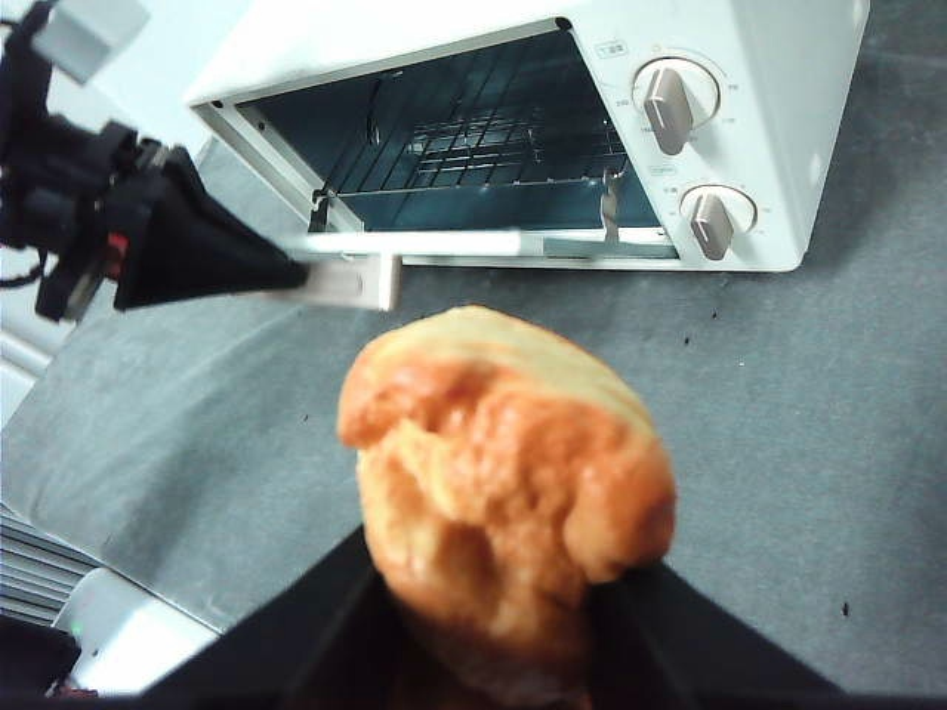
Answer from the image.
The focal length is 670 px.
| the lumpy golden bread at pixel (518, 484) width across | 43 millimetres |
